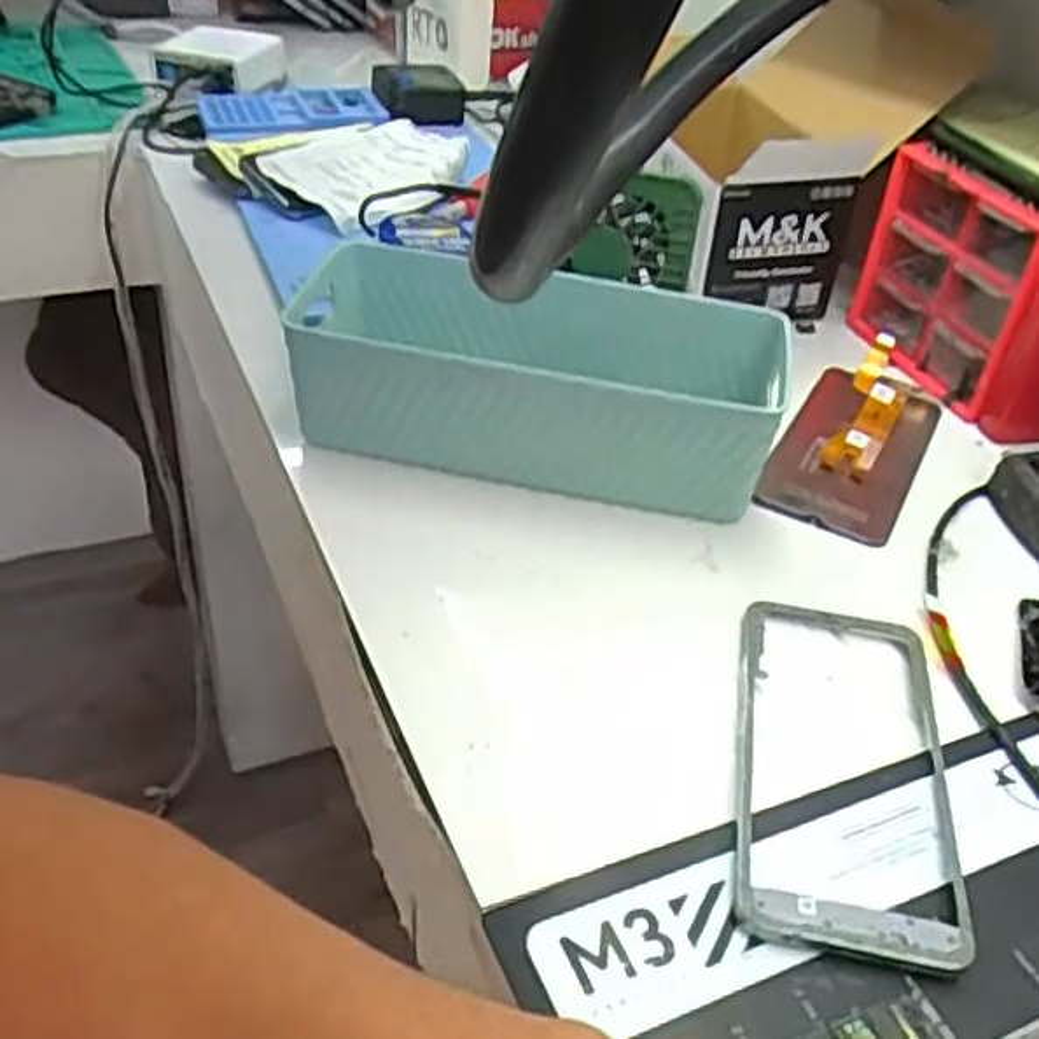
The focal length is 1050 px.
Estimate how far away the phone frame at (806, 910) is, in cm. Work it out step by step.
Opposite edges: (855, 616), (849, 954)
Actual span ≈ 12.8 cm
Span in the image = √((855 - 849)² + (954 - 616)²) = 338 px
Depth = focal length × actual span / span in the image = 1050 × 12.8 / 338 = 39.8 cm
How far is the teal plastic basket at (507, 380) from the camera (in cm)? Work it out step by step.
Opposite edges: (282, 329), (782, 419)
Actual span ≈ 26.0 cm
Span in the image = √((782 - 282)² + (419 - 329)²) = 508 px
Depth = focal length × actual span / span in the image = 1050 × 26.0 / 508 = 53.7 cm
